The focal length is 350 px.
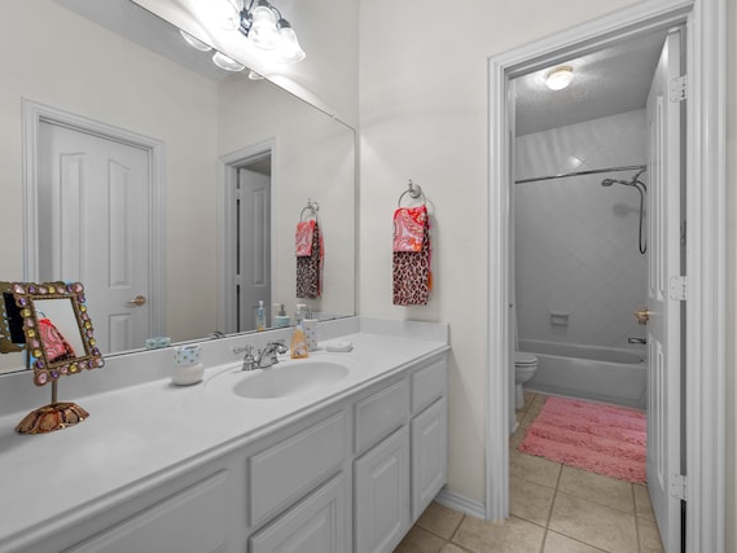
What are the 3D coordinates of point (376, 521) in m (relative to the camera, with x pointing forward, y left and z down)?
(1.16, -0.02, 0.81)

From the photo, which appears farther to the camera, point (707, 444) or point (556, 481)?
point (556, 481)

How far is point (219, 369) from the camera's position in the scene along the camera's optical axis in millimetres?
1235

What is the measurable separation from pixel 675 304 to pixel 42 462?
1.86m

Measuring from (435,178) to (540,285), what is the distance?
101 inches

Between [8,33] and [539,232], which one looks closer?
[8,33]

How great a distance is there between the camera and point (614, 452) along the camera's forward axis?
2150mm

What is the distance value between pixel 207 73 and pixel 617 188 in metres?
3.57

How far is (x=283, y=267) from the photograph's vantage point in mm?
1652

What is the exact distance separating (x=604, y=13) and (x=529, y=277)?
9.06 ft

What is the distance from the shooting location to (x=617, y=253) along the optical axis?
11.0 feet

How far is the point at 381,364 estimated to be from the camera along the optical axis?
129cm

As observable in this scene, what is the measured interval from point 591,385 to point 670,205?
214cm

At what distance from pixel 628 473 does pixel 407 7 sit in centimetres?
274

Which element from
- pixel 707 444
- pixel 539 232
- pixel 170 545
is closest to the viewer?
pixel 170 545

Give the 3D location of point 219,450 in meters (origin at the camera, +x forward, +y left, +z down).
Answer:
(0.69, 0.30, 0.35)

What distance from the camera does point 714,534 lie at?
47.3 inches

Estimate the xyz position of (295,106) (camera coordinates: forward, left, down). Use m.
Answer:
(1.66, 0.35, -0.81)

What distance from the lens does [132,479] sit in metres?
0.57

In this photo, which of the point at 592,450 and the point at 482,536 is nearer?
the point at 482,536

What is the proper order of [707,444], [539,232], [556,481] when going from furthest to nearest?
[539,232]
[556,481]
[707,444]

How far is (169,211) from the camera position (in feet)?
3.93

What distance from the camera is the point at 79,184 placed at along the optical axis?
98cm
